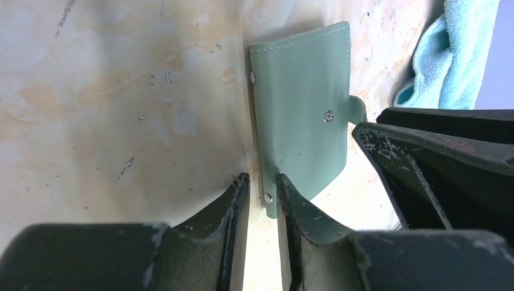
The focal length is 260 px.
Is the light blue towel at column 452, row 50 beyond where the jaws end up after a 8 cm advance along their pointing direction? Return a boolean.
true
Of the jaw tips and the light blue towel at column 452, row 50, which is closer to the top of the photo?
the light blue towel at column 452, row 50
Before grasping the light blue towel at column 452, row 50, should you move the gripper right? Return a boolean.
true
